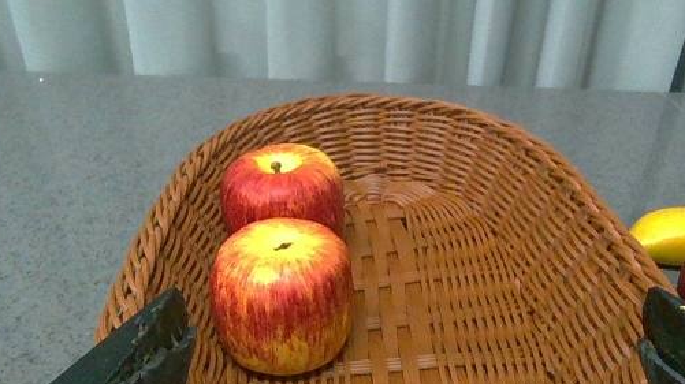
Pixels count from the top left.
1. What is the forward (approach-axis) distance from the jaw tips to the shallow woven wicker basket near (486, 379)? (in centimetres) Number only.
10.1
2. To center the gripper's aim on the shallow woven wicker basket, which vertical direction in the camera picture?
down
3. How far must the arm move sideways so the gripper is aligned with the banana near (672, 231)? (in centimetres) Number only. Use signs: + is left.
-19.3
4. I want to know the distance between the gripper fingertips and the red apple near (279, 179). (in centimetres) Number only.
20.3
5. Along the approach direction, how far is the banana near (672, 231) past the fingertips? (in centimetres) Number only.
20.6
